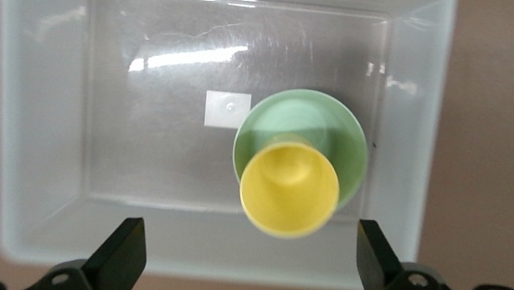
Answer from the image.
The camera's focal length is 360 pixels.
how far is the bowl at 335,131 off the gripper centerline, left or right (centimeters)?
7.1cm right
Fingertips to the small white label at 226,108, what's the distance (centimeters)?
21.2cm
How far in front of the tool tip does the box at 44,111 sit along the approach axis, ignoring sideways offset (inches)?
5.8in
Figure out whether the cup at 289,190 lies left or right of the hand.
right
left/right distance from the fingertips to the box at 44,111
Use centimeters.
18.7cm left
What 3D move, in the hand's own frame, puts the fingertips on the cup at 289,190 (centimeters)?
2.6cm right, 3.8cm down, 18.8cm forward
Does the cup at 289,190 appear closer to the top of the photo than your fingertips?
yes
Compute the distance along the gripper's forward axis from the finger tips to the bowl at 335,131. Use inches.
7.8in
